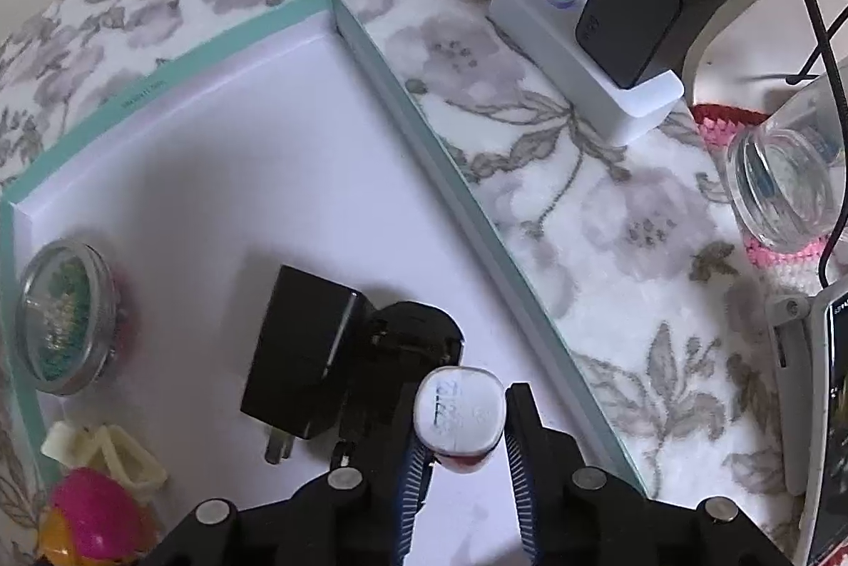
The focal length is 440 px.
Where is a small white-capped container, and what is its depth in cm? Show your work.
Location: (457, 413)
Endpoints: (412, 411), (504, 426)
Apparent size = √((504 - 412)² + (426 - 411)²) = 93 px
Actual size ≈ 2.1 cm
Depth = focal length · actual size / apparent size = 440 · 2.1 / 93 = 9.9 cm
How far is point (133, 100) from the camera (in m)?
0.169
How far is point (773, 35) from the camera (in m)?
0.183
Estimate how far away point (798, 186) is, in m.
0.200
